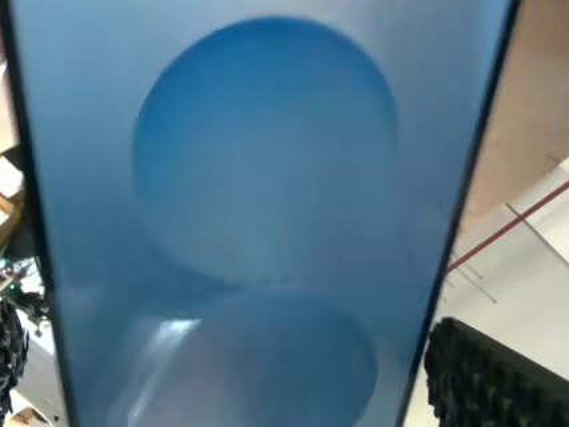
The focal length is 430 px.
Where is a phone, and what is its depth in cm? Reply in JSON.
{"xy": [255, 82], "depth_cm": 6.9}
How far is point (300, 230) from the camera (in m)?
0.08
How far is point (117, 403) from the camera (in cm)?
8.7
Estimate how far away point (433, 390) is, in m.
0.10
